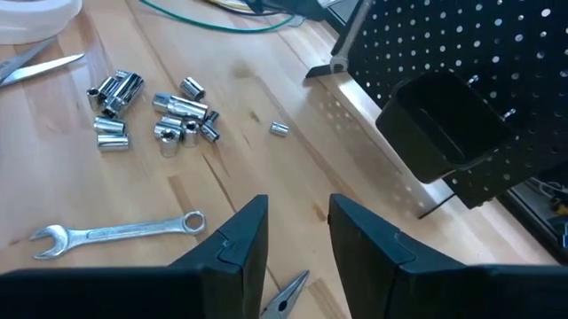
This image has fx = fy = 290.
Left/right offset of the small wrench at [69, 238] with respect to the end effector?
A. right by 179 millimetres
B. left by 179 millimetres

B. left by 179 millimetres

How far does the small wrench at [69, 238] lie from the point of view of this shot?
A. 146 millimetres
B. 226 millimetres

B. 226 millimetres

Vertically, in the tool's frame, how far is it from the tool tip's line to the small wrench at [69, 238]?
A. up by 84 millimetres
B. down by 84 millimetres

B. down by 84 millimetres

